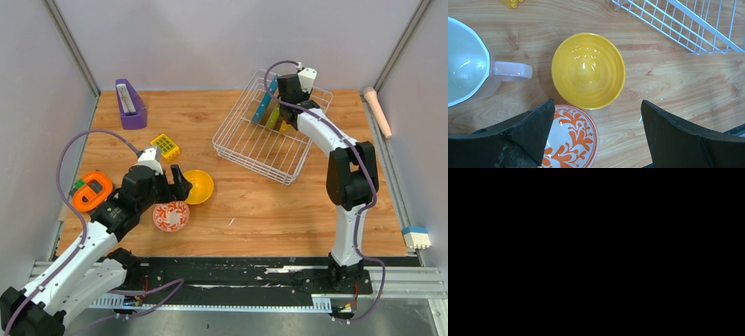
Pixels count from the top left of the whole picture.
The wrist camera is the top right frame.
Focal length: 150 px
Please say distance from gripper finger tip until the pinkish cup located at (469,66).
=> Approximately 20.4 centimetres.
